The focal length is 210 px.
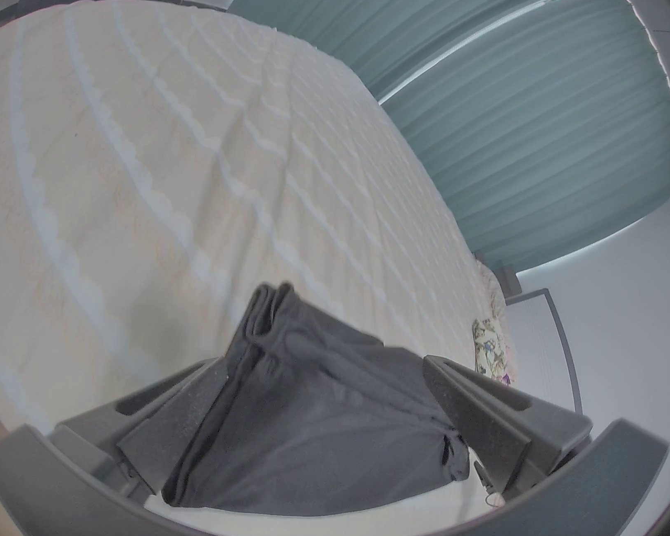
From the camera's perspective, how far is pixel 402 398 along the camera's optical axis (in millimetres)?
234

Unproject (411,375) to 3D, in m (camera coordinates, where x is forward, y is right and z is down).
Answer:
(0.265, 0.103, 0.145)

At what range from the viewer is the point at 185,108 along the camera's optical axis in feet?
0.52

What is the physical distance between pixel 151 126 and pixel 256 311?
7.57 inches

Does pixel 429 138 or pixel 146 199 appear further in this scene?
pixel 429 138

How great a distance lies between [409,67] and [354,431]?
175.0 cm

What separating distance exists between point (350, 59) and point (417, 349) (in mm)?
1743

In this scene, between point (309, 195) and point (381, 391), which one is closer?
point (381, 391)

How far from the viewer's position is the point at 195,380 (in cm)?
6.6

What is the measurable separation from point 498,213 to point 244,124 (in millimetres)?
1863

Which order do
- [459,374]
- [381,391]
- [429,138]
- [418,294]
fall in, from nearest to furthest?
[459,374] < [381,391] < [418,294] < [429,138]

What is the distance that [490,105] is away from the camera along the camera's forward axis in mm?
988

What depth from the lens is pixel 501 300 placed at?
1.19m

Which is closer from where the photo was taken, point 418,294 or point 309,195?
point 309,195

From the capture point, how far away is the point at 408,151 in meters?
0.94

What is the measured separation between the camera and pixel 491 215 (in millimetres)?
1455

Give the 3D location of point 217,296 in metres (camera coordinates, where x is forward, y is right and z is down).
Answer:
(0.143, -0.086, 0.022)

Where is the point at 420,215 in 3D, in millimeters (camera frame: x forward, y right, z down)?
(622, 264, -158)

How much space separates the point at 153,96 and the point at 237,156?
11.6cm

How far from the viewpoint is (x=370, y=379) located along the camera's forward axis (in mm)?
206

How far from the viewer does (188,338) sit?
12.0 cm

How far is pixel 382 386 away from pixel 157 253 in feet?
0.79

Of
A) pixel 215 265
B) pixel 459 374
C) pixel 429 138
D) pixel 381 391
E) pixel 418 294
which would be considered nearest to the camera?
pixel 459 374
